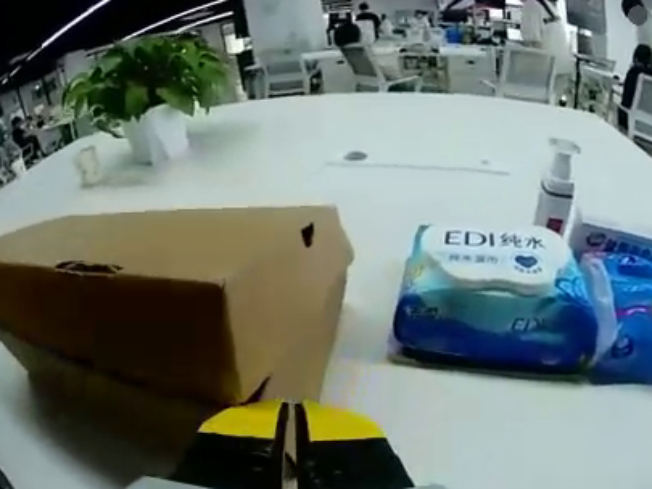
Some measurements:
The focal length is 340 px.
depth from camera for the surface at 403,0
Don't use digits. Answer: Four hundred ninety centimetres
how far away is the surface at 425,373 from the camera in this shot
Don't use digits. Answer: Twenty-one centimetres
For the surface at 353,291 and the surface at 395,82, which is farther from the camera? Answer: The surface at 395,82
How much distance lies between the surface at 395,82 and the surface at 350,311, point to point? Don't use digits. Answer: Two hundred forty-six centimetres
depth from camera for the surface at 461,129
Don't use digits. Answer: Sixty-three centimetres
